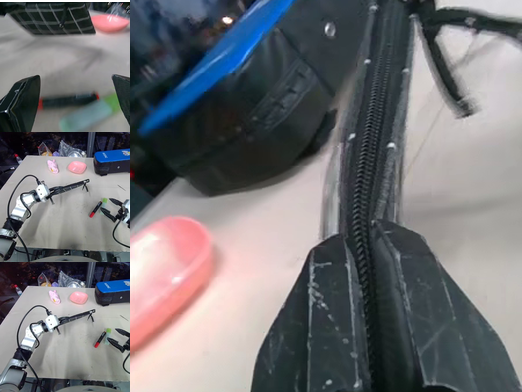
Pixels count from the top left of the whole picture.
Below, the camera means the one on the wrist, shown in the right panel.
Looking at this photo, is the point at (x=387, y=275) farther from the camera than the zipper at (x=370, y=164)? No.
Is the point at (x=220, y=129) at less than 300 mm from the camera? No.
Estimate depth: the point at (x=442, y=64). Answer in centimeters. 16.6 cm.
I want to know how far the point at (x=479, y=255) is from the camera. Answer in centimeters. 24.3 cm.
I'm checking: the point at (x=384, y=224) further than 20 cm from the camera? No.
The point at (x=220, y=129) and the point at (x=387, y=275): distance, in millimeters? 384 mm.
